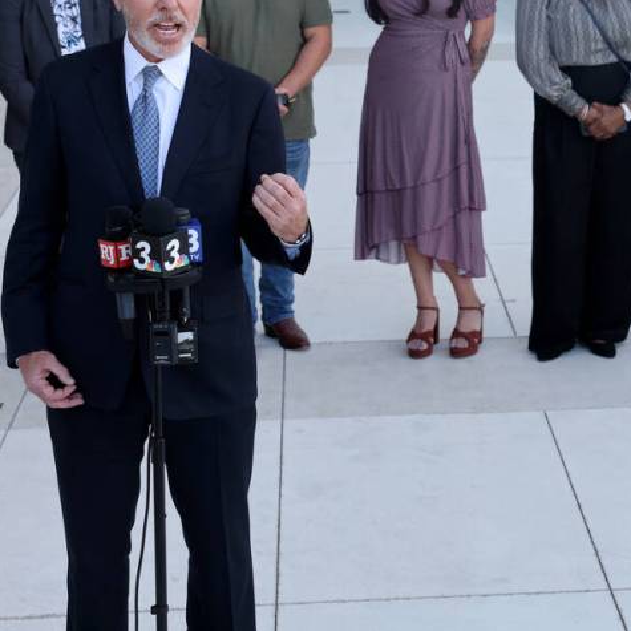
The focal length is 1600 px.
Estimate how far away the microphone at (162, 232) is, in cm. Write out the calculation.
Edges: (165, 198), (165, 278)
Actual span across the view ~ 14.5 cm
Span in the image = 278 - 198 = 80 px
Distance from the camera = focal length * actual span / span in the image = 1600 * 14.5 / 80 = 290.0 cm
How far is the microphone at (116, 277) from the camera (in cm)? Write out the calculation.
Edges: (120, 206), (126, 336)
Actual span across the view ~ 23.8 cm
Span in the image = sqrt((126 - 120)**2 + (336 - 206)**2) = 130 px
Distance from the camera = focal length * actual span / span in the image = 1600 * 23.8 / 130 = 292.9 cm
